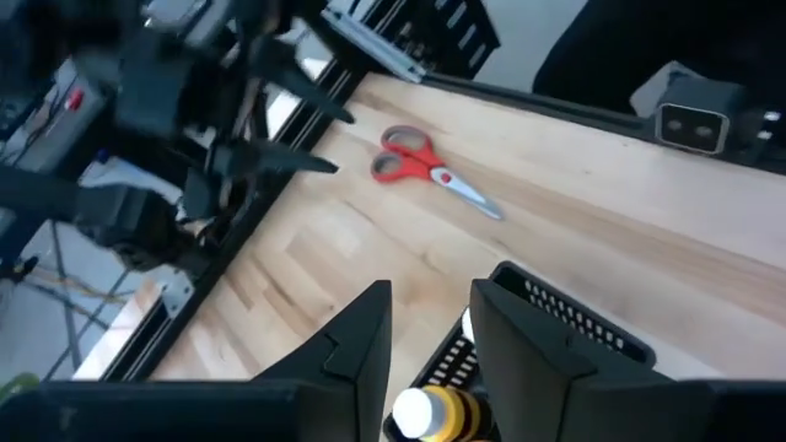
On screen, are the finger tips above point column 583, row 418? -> Yes
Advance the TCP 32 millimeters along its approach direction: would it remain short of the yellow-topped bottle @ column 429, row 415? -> Yes
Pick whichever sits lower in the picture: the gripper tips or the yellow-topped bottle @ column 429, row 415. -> The yellow-topped bottle @ column 429, row 415
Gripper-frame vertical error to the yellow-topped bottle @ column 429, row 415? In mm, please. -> Down by 124 millimeters
